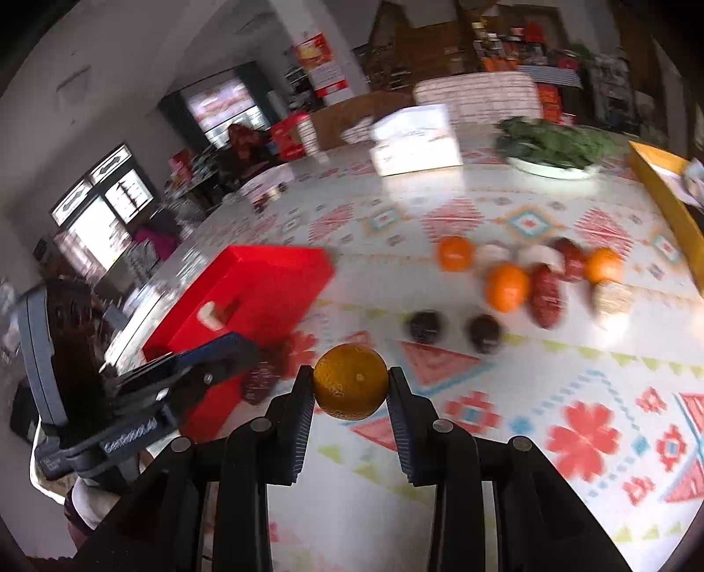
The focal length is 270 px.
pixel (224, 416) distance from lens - 0.218 meters
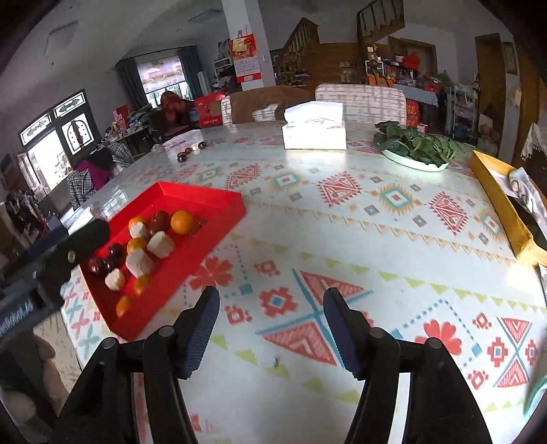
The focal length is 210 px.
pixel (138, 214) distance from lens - 0.356 meters
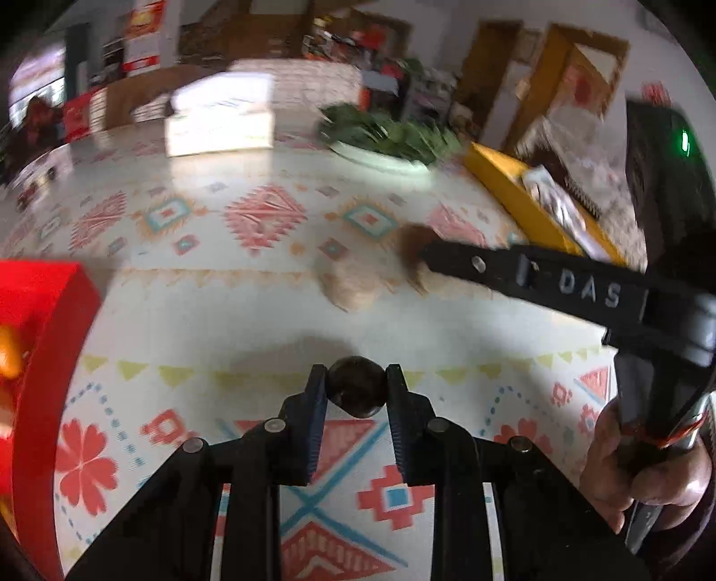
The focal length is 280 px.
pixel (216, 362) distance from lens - 0.124 meters
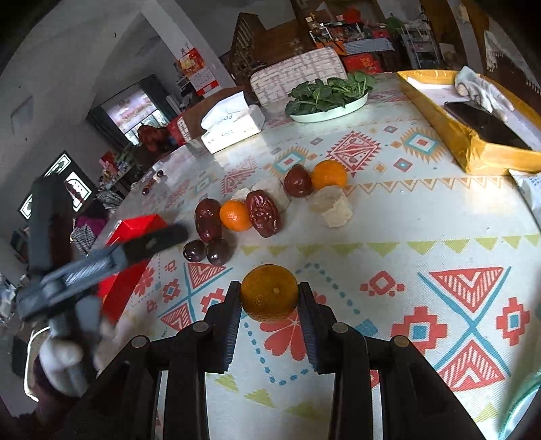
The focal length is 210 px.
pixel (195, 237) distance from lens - 0.265 meters
